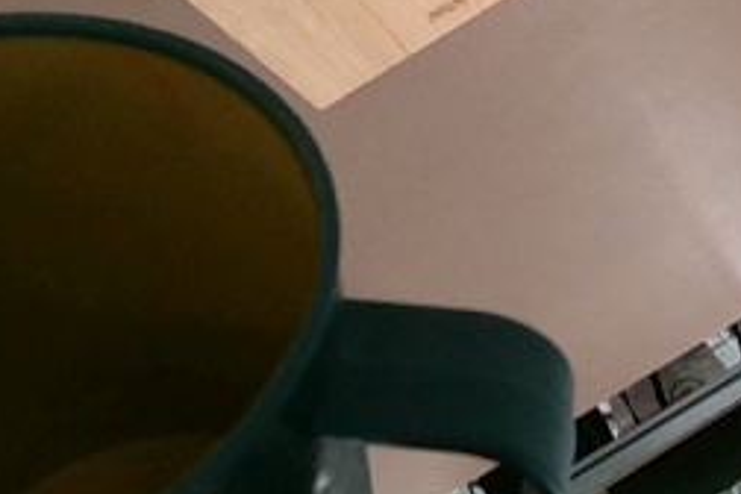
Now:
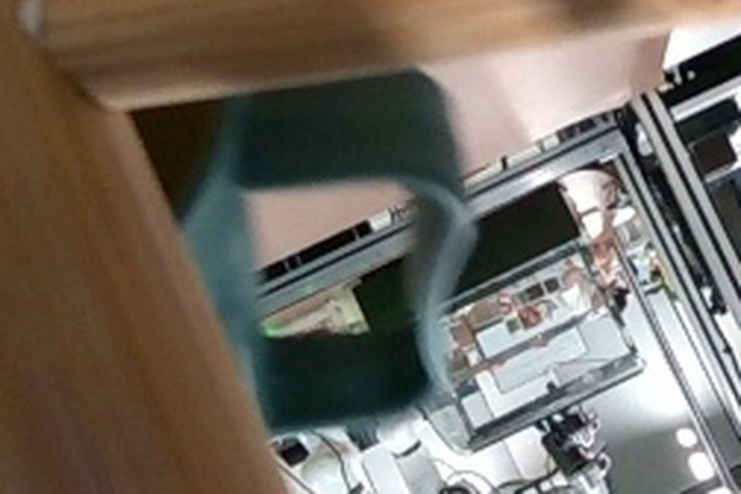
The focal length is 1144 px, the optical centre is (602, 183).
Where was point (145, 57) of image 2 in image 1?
moved
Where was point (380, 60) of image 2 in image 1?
moved
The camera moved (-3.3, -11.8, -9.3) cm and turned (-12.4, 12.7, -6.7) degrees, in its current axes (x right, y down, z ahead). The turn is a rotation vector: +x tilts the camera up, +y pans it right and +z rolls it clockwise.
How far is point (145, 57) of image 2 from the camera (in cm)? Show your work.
Match in image 1: it moved, so can't triangulate
Depth ≈ 8.2 cm
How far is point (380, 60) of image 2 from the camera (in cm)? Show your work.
Match in image 1: it moved, so can't triangulate
Depth ≈ 8.3 cm
